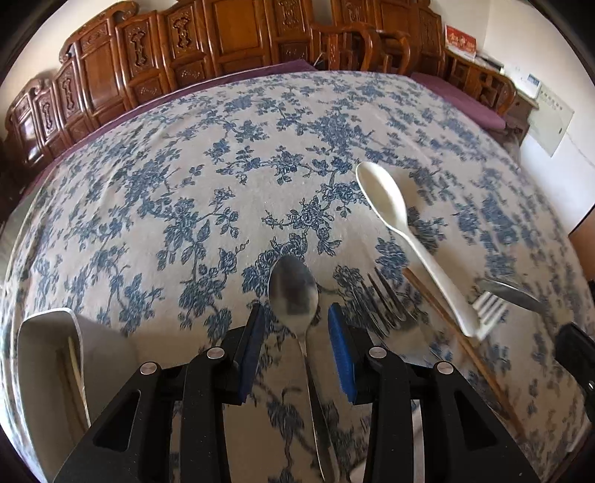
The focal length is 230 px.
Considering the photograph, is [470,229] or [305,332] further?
[470,229]

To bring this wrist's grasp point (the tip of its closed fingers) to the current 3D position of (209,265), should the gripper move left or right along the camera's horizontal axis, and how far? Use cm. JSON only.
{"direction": "left", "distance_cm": 6.2}

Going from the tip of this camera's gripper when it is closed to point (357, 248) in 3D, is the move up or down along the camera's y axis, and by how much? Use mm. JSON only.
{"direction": "up", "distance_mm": 38}

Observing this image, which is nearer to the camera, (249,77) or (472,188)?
(472,188)

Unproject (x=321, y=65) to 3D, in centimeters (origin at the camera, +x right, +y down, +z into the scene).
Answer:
(9.9, -76.7, 69.8)

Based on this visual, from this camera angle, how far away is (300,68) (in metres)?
0.700

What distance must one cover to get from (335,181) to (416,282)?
108 millimetres

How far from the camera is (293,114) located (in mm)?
263

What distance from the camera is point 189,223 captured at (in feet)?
0.572

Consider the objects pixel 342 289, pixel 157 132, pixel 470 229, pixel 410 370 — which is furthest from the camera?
pixel 157 132

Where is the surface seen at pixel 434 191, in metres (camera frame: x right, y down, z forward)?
(0.132, -0.059, 0.186)

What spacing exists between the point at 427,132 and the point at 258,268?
0.952ft

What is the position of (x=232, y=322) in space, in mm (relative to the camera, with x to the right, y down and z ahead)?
(-40, 43, 133)

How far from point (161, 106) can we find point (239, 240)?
43.0 centimetres

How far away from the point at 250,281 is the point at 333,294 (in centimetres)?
5.3

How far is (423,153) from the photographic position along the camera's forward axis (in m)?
0.219

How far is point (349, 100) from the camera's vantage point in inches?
11.48

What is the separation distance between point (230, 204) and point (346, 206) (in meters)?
0.095

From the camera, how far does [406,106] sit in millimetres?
292

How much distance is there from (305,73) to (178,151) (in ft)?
1.102

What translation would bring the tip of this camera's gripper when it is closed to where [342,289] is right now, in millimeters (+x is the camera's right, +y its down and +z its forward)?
(29, -12, 11)

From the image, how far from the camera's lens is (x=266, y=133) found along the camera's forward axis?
0.780 ft

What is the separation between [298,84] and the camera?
334 mm

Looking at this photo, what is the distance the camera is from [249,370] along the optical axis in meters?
0.077

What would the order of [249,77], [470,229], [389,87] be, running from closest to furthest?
[470,229]
[389,87]
[249,77]

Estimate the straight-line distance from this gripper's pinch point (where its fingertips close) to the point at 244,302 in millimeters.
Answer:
34
